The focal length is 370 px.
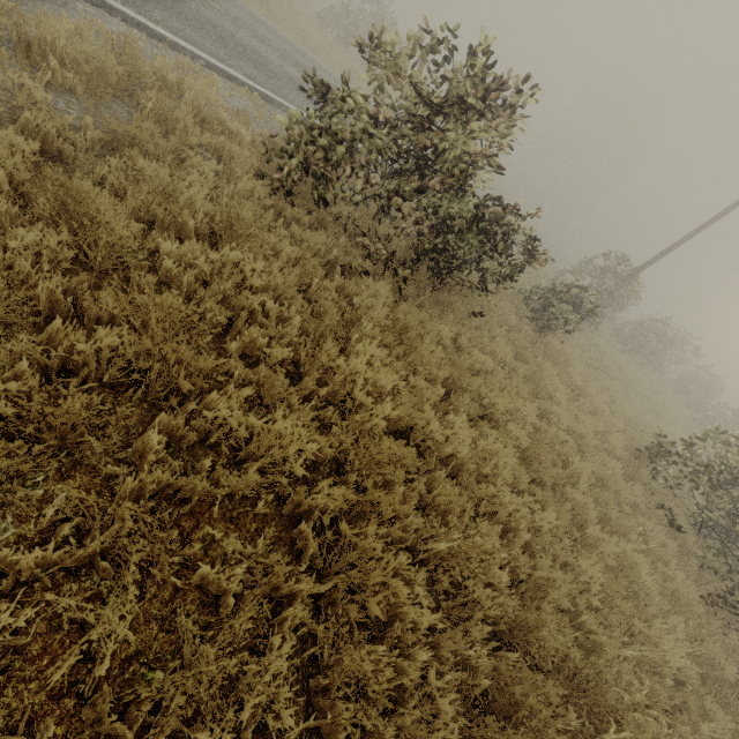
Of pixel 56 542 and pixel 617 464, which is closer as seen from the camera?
pixel 56 542

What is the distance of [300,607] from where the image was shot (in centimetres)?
259

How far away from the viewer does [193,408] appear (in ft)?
9.66

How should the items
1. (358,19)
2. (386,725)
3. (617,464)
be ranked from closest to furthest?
1. (386,725)
2. (617,464)
3. (358,19)

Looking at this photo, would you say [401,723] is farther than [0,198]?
No

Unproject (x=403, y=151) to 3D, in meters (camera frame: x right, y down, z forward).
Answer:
(0.50, -3.17, 5.38)

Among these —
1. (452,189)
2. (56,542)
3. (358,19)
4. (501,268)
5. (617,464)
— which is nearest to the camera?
(56,542)

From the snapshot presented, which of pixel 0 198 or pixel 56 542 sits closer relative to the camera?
pixel 56 542

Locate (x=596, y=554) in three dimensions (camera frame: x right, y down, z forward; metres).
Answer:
(3.36, 2.75, 5.48)

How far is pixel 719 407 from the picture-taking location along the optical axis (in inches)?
880

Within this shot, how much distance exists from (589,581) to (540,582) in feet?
3.25

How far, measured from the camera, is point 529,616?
3.62 meters

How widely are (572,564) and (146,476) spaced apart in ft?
18.1

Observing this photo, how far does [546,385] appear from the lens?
27.2ft

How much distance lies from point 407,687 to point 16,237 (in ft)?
14.6

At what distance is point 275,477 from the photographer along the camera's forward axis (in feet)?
9.84

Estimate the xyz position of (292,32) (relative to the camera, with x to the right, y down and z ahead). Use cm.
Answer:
(-323, -1416, 1554)

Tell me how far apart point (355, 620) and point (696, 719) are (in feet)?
17.2

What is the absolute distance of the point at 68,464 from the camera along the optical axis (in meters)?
2.43

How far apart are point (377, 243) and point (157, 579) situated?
241 inches

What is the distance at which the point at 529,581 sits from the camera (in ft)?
14.1

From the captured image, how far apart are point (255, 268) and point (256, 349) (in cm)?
92
